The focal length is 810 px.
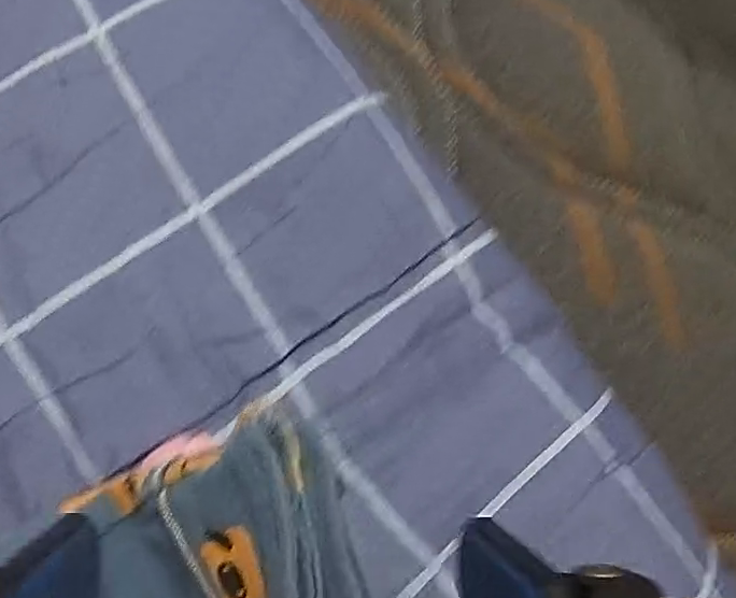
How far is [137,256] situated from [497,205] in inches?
7.00

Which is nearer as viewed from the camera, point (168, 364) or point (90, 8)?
point (168, 364)

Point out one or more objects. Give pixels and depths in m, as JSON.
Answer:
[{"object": "dark grey blanket", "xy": [537, 29], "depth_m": 0.435}]

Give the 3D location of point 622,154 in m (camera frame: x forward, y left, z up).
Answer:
(0.410, -0.136, 0.077)

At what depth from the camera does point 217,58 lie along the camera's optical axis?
25.1cm

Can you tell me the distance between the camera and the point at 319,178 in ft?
0.82

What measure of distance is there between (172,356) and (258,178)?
6.2 cm

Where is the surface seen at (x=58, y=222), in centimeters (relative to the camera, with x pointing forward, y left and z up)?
(22.1, 8.9, 2.3)

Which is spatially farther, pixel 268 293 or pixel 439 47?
pixel 439 47

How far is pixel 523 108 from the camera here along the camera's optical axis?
1.294 ft

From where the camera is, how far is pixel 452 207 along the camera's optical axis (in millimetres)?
268

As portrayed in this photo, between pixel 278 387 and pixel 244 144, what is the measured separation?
7.6 centimetres

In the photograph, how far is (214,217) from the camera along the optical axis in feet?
0.78

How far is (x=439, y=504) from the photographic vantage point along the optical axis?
227 mm

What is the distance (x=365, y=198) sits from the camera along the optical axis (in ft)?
0.84

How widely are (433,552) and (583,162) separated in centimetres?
23.9

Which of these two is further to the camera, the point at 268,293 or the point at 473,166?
the point at 473,166

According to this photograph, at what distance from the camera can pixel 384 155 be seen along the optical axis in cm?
26.1
